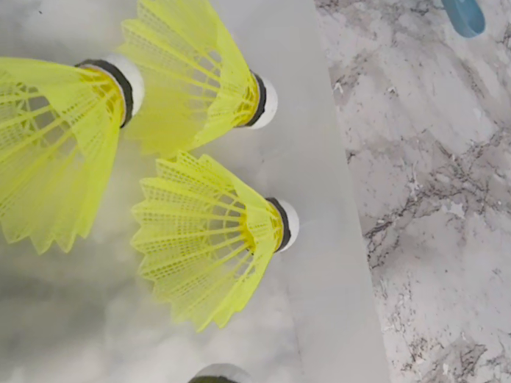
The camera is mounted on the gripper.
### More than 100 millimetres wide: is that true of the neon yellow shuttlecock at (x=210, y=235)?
nope

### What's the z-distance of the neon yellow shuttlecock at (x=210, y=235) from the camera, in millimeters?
211 millimetres

